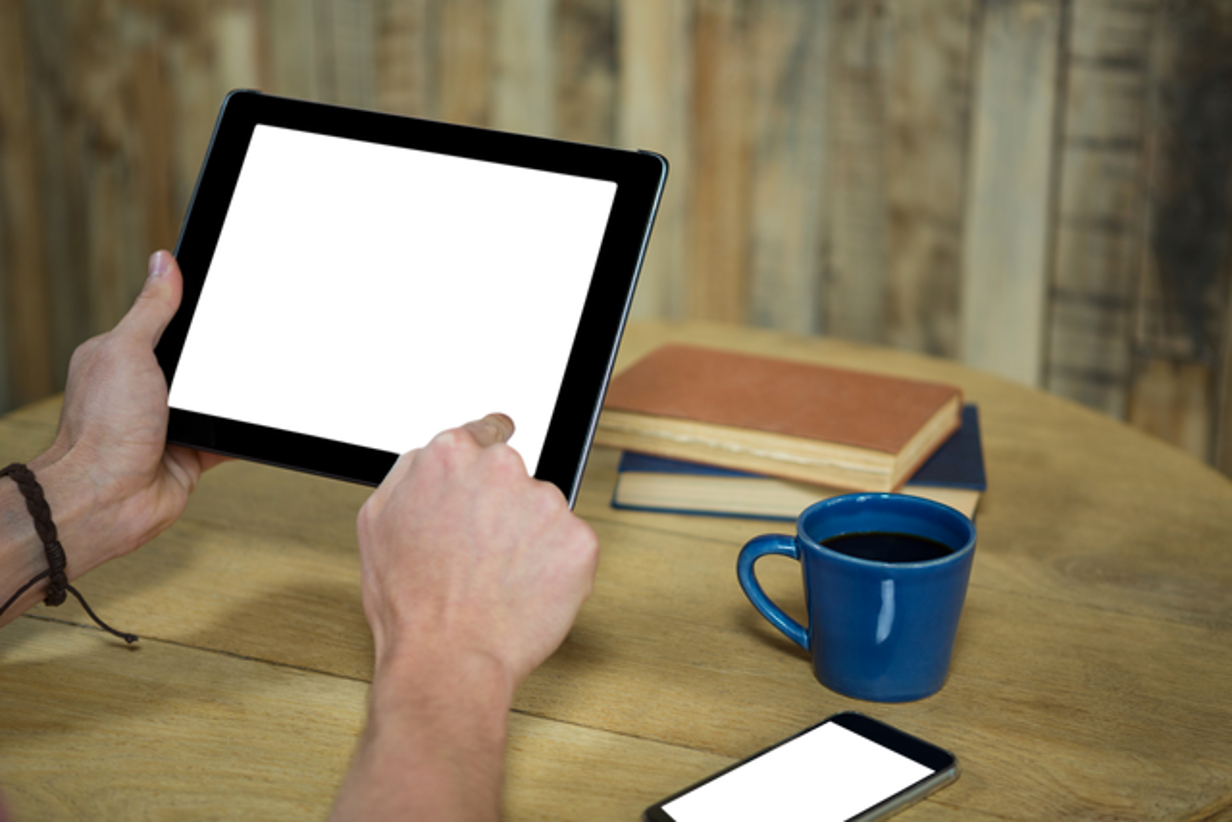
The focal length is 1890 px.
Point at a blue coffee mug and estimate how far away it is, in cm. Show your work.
Position in the image: (872, 595)
Edge pixels: (797, 522), (948, 667)
Size in pixels = √((948 - 797)² + (667 - 522)²) = 209 px
Actual size ≈ 9.6 cm
Distance from the camera = focal length · actual size / size in pixels = 1890 · 9.6 / 209 = 86.8 cm
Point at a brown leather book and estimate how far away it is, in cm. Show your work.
Position in the image: (776, 416)
Edge pixels: (607, 401), (953, 432)
Size in pixels = √((953 - 607)² + (432 - 401)²) = 347 px
Actual size ≈ 19.9 cm
Distance from the camera = focal length · actual size / size in pixels = 1890 · 19.9 / 347 = 108.4 cm
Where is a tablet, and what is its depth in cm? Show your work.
Position in the image: (399, 287)
Edge pixels: (179, 307), (638, 264)
Size in pixels = √((638 - 179)² + (307 - 264)²) = 461 px
Actual size ≈ 23.5 cm
Distance from the camera = focal length · actual size / size in pixels = 1890 · 23.5 / 461 = 96.3 cm
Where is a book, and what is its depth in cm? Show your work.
Position in the image: (786, 493)
Edge pixels: (613, 493), (982, 470)
Size in pixels = √((982 - 613)² + (493 - 470)²) = 370 px
Actual size ≈ 20.9 cm
Distance from the camera = focal length · actual size / size in pixels = 1890 · 20.9 / 370 = 106.8 cm
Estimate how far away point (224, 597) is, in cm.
97.5
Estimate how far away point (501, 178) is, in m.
0.96
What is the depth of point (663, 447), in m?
1.08
